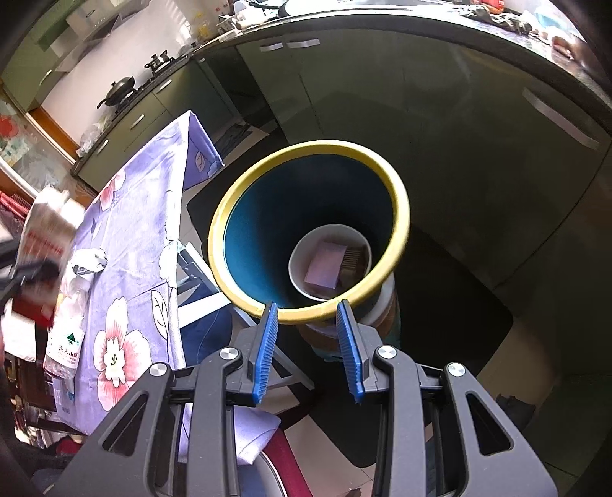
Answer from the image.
Question: Under 50 centimetres from the camera, the spot at pixel [115, 354]? Answer in JSON.
Answer: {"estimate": true}

Question: The spot at pixel [150, 189] or the spot at pixel [340, 111]: which one is farther away from the camera? Answer in JSON.
Answer: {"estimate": "spot at pixel [340, 111]"}

Question: How far is the spot at pixel [443, 126] from me, looking through this camera? Give it in centimeters. Roughly is fine. Answer in JSON.
Answer: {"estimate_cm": 37}

Question: What's the straight distance from the spot at pixel [150, 189] over to the spot at pixel [347, 272]? Give it in centimeters. Roughly is fine. Answer in JSON.
Answer: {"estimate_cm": 35}

Question: I'd like the distance from the camera to the spot at pixel [258, 115]. Give it in centimeters. Roughly is fine. Answer in JSON.
Answer: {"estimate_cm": 124}

Question: How far into the scene is the spot at pixel [422, 106], counting from the camera? Give it in centimeters. Roughly is fine. Answer in JSON.
Answer: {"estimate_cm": 37}

Question: Estimate the true distance between the spot at pixel [422, 106] and the spot at pixel [258, 115]. Give it in centimeters. Roughly is fine. Answer in JSON.
Answer: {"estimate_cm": 115}

Question: What's the depth to the spot at pixel [347, 272]? Give it in centimeters. Roughly is fine. Answer in JSON.
Answer: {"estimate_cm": 35}

